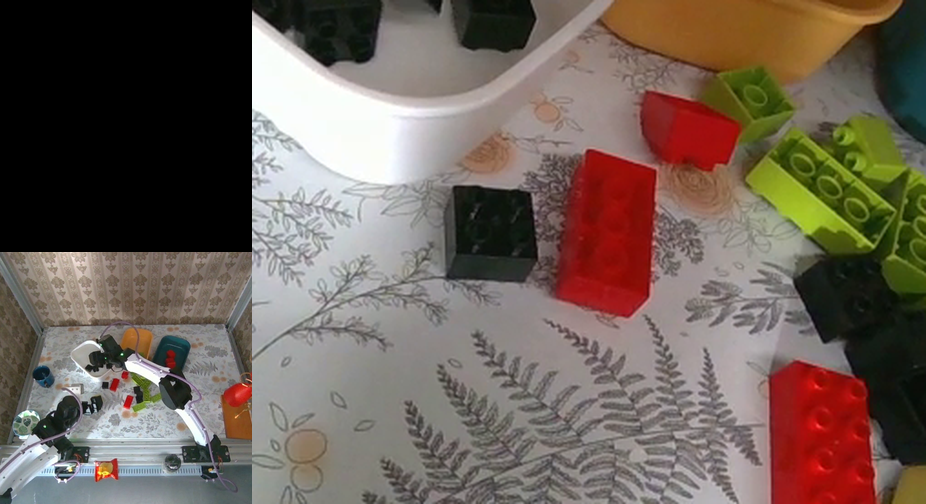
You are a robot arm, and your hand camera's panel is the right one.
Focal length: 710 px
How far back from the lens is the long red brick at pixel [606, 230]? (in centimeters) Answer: The long red brick at pixel [606, 230] sits about 27.9 cm away.
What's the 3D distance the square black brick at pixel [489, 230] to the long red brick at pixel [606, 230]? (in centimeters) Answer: Best guess: 4.8 cm.
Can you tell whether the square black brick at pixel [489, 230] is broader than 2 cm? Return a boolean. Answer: True
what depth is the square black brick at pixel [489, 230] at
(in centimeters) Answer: 26.4 cm or so.
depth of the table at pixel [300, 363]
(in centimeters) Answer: It's about 24.1 cm away.
